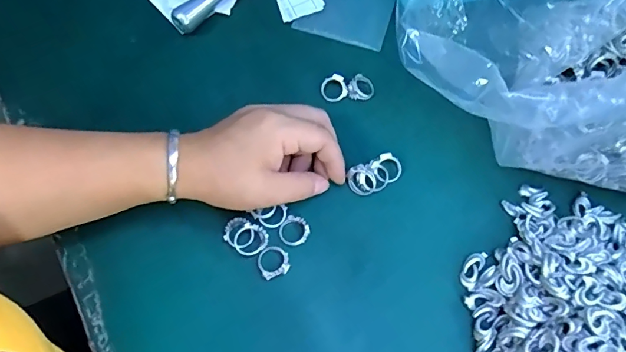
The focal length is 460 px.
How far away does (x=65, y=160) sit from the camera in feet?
0.944

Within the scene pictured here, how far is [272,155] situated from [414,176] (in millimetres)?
120

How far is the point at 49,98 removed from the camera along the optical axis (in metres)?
0.419

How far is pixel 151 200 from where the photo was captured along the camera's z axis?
321mm

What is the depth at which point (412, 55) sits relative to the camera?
0.257m

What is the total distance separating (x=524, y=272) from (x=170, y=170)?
25.5 centimetres

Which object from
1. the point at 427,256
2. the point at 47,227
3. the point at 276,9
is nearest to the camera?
the point at 47,227

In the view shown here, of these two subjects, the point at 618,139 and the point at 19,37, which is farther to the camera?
the point at 19,37

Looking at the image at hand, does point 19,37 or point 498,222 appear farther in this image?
point 19,37

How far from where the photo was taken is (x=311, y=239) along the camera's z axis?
1.116 ft

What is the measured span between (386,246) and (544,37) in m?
0.190

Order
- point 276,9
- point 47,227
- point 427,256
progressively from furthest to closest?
point 276,9, point 427,256, point 47,227

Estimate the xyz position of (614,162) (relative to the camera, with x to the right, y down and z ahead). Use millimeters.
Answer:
(210, -10, 321)

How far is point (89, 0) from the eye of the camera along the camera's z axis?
41.0 cm

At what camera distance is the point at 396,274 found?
333 mm

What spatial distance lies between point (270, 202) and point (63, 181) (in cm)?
13.2

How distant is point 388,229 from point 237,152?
0.127 metres

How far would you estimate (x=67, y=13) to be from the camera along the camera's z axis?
1.357 ft

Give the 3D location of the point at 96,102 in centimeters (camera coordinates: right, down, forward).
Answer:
(-19.9, -6.8, 42.4)

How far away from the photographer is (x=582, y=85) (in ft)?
1.069

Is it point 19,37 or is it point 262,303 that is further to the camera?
point 19,37

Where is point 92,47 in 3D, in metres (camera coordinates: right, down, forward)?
(-0.199, -0.115, 0.415)

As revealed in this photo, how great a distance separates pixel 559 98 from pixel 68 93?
0.410 metres
